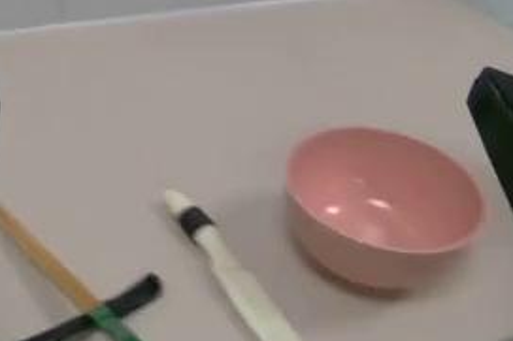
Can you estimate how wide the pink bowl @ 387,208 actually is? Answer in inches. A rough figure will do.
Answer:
Roughly 6 inches
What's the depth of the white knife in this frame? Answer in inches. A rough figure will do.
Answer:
Roughly 17 inches
